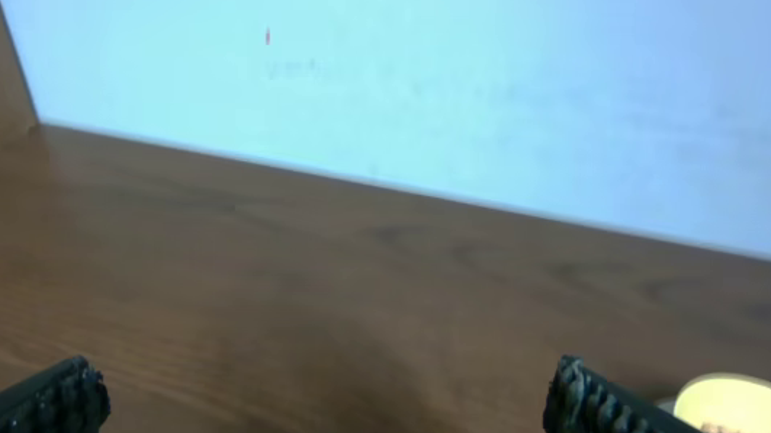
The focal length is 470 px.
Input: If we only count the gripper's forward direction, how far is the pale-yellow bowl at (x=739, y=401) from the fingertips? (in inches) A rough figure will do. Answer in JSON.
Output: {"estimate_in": 6}
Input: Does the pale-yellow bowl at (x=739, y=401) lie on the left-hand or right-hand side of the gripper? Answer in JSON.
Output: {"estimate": "right"}
